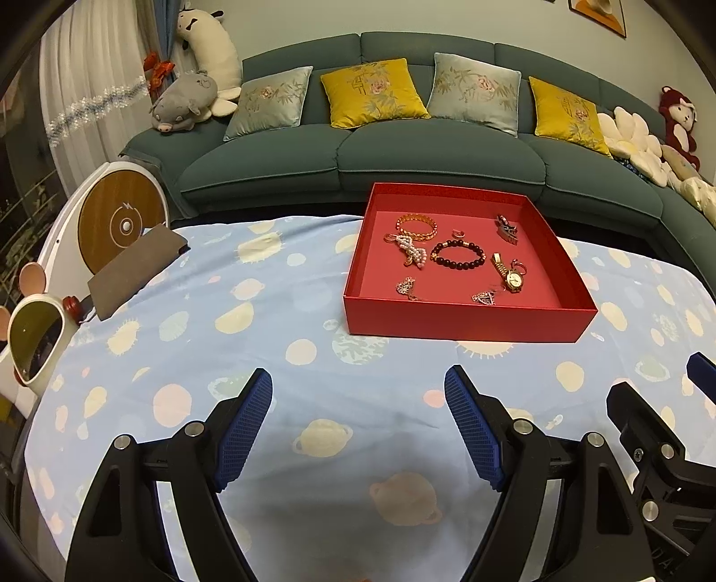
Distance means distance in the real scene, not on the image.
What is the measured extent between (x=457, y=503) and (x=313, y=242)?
1.106 feet

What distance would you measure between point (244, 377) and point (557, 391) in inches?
11.08

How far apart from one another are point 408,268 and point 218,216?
1.18m

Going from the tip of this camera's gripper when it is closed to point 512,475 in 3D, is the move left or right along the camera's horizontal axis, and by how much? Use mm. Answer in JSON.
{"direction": "right", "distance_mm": 38}

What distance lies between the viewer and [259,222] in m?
0.41

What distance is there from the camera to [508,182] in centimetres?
73.2

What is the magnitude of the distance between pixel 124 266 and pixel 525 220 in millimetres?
665

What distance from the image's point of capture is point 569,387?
189mm

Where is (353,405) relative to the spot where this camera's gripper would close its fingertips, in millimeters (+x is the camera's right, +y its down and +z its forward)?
(-5, 47, 76)

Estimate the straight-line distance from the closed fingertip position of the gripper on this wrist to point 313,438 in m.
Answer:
0.10

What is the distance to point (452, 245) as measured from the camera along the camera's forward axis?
337 mm

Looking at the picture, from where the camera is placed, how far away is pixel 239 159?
864mm

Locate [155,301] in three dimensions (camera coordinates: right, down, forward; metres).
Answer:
(-0.285, 0.000, 0.311)

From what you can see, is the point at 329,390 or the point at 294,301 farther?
the point at 294,301

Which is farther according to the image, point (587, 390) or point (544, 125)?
point (544, 125)

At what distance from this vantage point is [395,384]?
0.712ft

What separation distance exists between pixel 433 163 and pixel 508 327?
69.8 centimetres

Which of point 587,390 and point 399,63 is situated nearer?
point 587,390

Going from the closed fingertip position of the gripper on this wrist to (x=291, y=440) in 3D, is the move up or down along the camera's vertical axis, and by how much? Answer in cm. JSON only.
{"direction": "down", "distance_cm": 7.2}

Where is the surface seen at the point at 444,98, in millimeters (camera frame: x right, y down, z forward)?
(366, -871, 920)

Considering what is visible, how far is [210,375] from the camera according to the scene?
0.23 m

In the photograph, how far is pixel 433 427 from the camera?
0.617 ft

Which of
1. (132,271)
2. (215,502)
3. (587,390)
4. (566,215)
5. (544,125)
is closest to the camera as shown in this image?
(215,502)

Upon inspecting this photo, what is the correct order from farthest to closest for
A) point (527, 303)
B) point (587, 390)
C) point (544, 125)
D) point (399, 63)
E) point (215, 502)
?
point (399, 63) > point (544, 125) > point (527, 303) > point (587, 390) > point (215, 502)

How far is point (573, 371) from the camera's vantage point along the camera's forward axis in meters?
0.20

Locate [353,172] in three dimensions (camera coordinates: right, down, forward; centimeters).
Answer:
(-2.0, -40.6, 81.4)

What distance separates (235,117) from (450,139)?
101.5 cm
